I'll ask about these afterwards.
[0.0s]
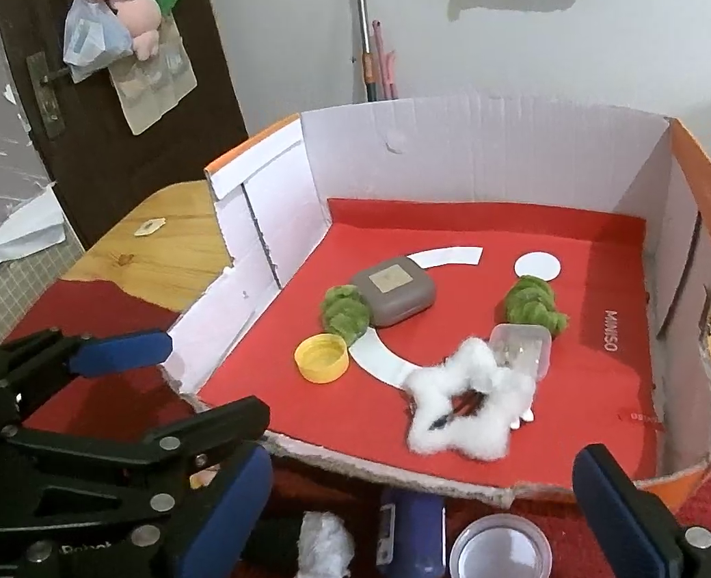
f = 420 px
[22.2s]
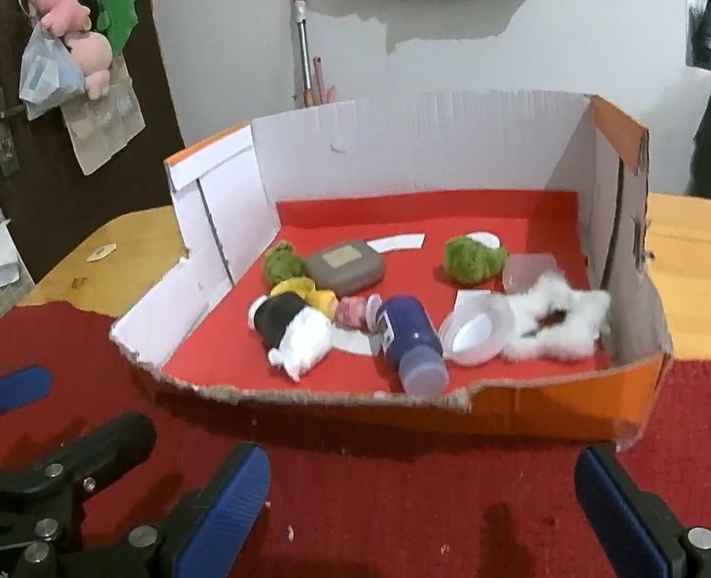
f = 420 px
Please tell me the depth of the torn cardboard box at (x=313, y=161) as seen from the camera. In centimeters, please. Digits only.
34
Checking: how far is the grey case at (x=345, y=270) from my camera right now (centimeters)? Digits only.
27
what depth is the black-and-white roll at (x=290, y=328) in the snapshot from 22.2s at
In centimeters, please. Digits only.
22
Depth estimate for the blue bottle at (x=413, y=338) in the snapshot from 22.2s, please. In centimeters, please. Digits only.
19
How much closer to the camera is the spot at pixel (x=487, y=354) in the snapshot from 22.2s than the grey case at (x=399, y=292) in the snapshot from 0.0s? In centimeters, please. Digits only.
7
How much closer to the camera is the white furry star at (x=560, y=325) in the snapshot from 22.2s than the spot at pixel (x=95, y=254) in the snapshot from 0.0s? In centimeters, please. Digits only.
34
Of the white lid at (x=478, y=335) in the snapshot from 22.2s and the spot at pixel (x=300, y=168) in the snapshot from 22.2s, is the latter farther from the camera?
yes
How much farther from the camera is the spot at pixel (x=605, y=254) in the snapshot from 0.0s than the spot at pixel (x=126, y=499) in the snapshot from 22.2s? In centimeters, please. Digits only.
8
